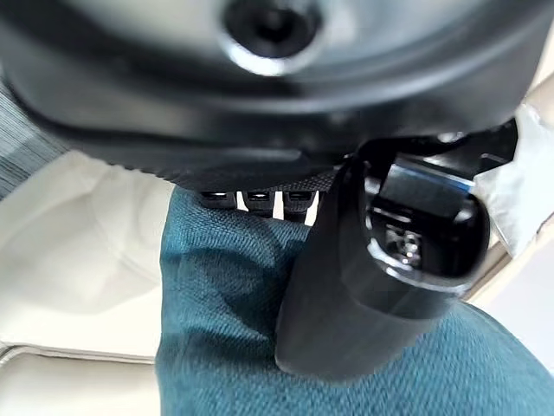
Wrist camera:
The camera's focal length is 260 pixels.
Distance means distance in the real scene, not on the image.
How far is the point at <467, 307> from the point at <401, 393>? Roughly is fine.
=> 6cm
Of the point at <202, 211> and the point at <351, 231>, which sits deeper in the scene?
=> the point at <202, 211>
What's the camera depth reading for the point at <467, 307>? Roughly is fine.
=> 12cm
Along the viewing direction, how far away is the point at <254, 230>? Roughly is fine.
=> 10cm
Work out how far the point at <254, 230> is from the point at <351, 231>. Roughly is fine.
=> 5cm
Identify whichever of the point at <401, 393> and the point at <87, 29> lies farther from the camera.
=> the point at <401, 393>
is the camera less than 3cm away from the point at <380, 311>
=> no
